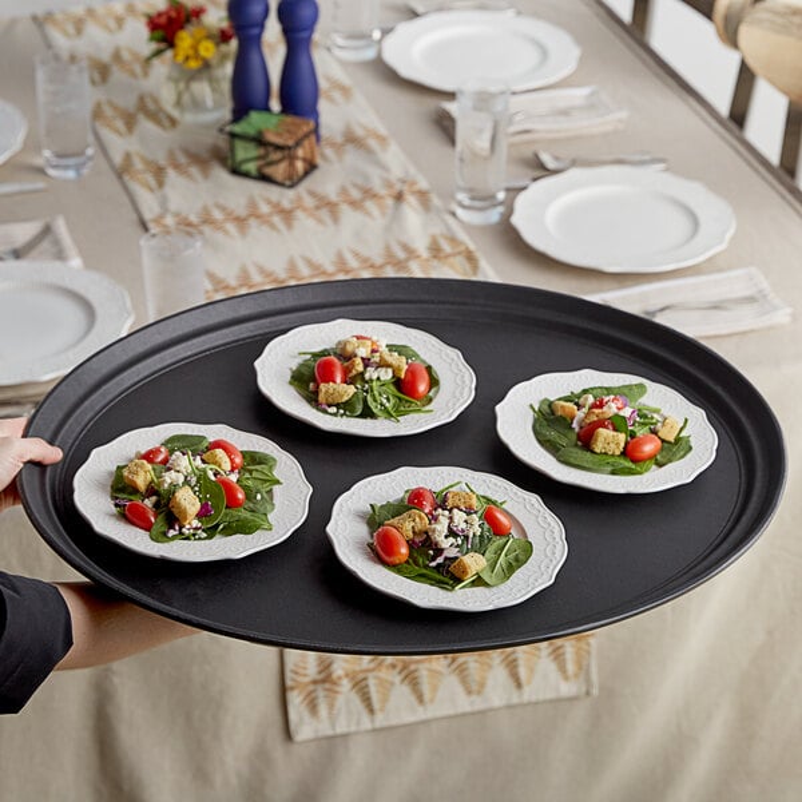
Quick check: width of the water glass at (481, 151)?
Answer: 0.06 m
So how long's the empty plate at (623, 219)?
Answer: 0.25 m
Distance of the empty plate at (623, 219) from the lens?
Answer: 2.46 m
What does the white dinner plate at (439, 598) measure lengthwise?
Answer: 0.21 m
